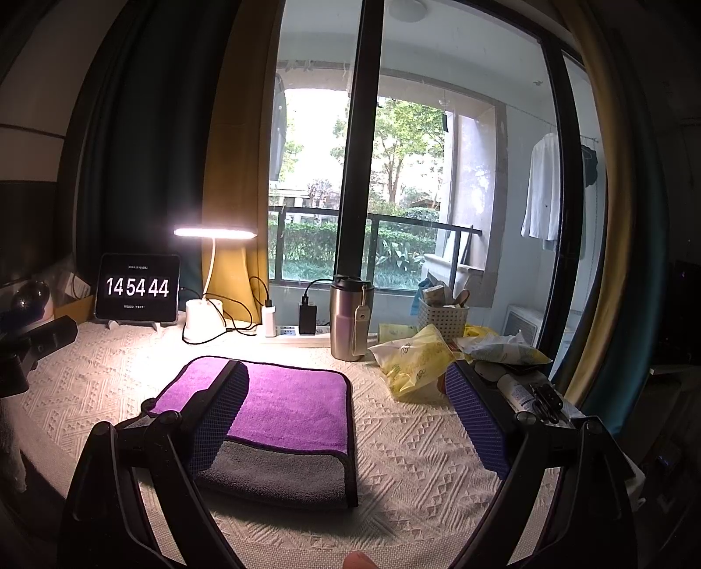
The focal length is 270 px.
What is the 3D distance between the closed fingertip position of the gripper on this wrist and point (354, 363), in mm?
423

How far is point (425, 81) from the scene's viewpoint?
1694mm

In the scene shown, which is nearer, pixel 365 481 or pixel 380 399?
pixel 365 481

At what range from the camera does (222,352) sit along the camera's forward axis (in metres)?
0.501

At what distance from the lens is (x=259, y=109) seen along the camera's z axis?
48.8 centimetres

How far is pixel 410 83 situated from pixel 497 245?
156.7cm

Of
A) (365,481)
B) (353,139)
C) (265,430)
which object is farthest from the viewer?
(353,139)

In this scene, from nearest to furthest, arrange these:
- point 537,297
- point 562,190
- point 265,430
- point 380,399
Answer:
point 265,430
point 380,399
point 562,190
point 537,297

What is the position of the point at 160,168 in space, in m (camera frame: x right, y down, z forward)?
(-0.483, -0.306, 0.527)

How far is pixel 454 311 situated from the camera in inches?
21.95

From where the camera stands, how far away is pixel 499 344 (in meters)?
0.439

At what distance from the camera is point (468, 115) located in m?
1.845

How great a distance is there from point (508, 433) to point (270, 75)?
0.691 meters

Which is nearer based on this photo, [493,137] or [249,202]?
[249,202]

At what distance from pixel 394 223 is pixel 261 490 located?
2.223 meters

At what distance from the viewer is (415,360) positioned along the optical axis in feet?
1.325

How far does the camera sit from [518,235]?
2054 millimetres

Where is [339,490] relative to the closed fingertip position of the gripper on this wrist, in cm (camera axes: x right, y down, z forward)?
(-0.8, 15.6, 7.1)

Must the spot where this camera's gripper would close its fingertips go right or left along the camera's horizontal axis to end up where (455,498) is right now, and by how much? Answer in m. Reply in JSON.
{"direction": "right", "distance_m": 0.116}

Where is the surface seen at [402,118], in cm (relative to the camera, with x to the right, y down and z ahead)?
(42.4, -128.0, 174.8)

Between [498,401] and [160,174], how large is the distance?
776mm

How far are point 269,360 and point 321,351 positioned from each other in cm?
12.1

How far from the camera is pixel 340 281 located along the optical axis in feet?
1.700

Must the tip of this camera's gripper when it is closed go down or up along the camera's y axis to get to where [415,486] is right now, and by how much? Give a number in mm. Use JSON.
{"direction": "down", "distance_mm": 185}

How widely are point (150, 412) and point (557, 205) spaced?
2.034 m

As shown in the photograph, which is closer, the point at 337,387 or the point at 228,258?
the point at 337,387

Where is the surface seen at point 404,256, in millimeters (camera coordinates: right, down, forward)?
(503, -265, 2331)
